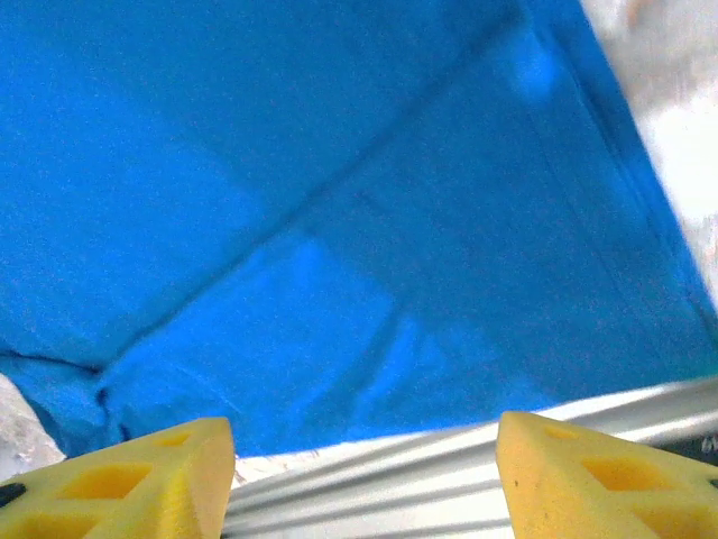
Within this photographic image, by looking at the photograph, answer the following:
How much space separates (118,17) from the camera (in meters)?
0.209

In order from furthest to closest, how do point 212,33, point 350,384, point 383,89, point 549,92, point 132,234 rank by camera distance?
point 132,234 > point 350,384 > point 212,33 > point 383,89 > point 549,92

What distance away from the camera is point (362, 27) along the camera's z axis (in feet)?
0.535

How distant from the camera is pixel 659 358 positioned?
174mm

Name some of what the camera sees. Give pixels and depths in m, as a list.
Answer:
- hem (370,430): 0.269 m

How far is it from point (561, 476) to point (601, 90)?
0.413 feet

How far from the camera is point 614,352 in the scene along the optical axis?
181 mm

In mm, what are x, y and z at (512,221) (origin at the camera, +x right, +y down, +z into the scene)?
(60, -19, 172)

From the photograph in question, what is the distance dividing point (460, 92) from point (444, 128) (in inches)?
0.54

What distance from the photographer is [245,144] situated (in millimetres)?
211

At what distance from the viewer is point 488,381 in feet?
0.705

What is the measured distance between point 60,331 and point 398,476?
326 mm

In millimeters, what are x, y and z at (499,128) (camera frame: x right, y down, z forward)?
(50, -51, 158)

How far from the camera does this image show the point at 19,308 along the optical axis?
0.409 m

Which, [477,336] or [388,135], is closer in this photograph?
[388,135]

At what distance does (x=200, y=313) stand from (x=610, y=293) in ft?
0.773

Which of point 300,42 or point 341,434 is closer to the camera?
point 300,42

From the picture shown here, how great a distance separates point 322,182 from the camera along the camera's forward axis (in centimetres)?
20.2
